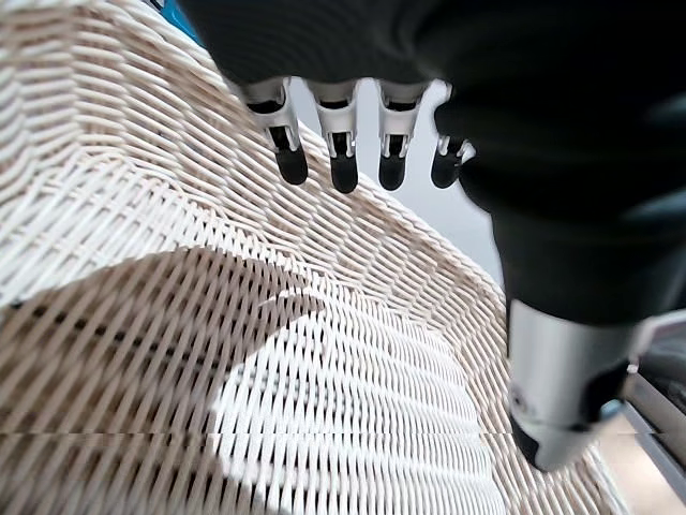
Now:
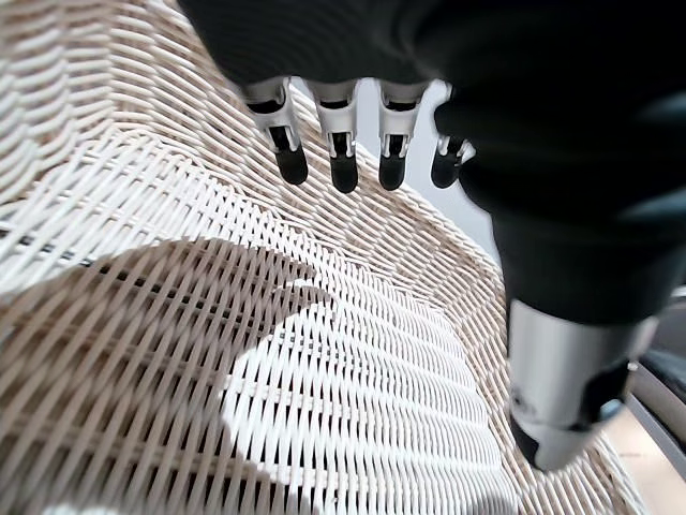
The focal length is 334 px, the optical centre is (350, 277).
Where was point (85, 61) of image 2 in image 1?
[43, 82]
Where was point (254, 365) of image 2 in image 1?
[232, 416]
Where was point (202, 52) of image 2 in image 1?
[177, 68]
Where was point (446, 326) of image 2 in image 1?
[444, 350]
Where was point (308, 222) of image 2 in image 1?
[296, 245]
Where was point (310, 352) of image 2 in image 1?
[297, 394]
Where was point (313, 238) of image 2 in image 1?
[302, 262]
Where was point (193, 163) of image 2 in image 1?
[170, 187]
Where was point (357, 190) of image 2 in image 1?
[349, 210]
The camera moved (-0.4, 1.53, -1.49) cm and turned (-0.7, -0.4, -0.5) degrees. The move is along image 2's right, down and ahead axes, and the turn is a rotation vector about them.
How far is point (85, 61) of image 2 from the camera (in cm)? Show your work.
Same point in image 1: (43, 82)
Lens distortion: small
With the camera's turn undone = (43, 82) rotated by (0.7, 0.4, 0.5) degrees = (47, 75)
Shift in x = 47 - 85 = -38 px
Pixels from centre = 47 - 350 = -303 px
Depth = (focal length * move right - pixels from centre * move ahead) / shift = (334 * (-0.4) - (-303) * (-1.49)) / (-38) = (-133.6 - 451.47) / (-38) = -585.07 / (-38) = 15.4 cm
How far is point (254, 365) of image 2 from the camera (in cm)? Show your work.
Same point in image 1: (232, 416)
Lens distortion: small
With the camera's turn undone = (232, 416) rotated by (0.7, 0.4, 0.5) degrees = (234, 410)
Shift in y = 410 - 365 = 45 px
Pixels from centre = 410 - 277 = 133 px
Depth = (focal length * move down - pixels from centre * move ahead) / shift = (334 * 1.53 - 133 * (-1.49)) / 45 = (511.02 - (-198.17)) / 45 = 709.19 / 45 = 15.8 cm
